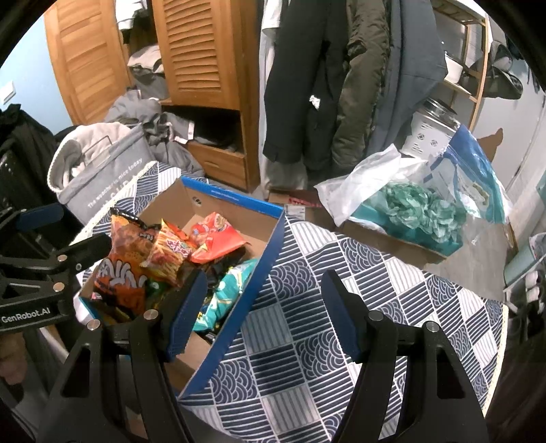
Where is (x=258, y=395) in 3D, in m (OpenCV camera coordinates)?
(-0.009, 0.255, 0.229)

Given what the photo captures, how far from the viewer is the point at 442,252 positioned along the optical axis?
42.3 cm

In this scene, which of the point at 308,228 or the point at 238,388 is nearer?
the point at 238,388

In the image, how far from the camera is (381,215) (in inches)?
17.39

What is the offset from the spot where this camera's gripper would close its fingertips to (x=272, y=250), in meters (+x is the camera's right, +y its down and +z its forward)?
(0.011, 0.010, 0.194)

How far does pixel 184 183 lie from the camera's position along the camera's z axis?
39.6 centimetres

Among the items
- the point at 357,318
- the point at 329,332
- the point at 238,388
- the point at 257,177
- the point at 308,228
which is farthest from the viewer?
the point at 257,177

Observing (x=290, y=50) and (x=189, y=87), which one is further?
(x=189, y=87)

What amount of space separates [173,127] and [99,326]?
104.4 centimetres

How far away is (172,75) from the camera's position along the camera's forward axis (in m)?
0.656

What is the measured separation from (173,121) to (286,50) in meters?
0.701

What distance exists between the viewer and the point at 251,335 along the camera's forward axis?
0.297 metres

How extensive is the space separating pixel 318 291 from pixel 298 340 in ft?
0.291

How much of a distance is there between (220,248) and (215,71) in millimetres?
619

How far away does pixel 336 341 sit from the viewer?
11.27 inches

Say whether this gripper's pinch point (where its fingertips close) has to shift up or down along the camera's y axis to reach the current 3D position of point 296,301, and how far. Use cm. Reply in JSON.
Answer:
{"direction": "down", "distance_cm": 9.5}

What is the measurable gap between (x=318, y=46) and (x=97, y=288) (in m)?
0.662

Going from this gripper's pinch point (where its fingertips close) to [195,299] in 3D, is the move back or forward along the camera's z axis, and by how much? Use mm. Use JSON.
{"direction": "back", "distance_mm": 35}

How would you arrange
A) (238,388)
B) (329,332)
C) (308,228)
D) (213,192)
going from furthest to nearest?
(308,228)
(213,192)
(329,332)
(238,388)

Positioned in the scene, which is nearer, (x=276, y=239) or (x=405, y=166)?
(x=276, y=239)

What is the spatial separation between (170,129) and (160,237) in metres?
0.823

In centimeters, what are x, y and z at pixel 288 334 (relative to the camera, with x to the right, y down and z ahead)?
(3.7, 17.6, 28.9)

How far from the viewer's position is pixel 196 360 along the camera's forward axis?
0.270 m

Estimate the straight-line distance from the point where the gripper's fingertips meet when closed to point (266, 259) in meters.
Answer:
0.176

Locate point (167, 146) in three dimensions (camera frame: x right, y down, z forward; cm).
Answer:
(-46.1, -35.3, 88.5)

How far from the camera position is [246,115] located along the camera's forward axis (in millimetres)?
693

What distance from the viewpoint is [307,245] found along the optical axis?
396 mm
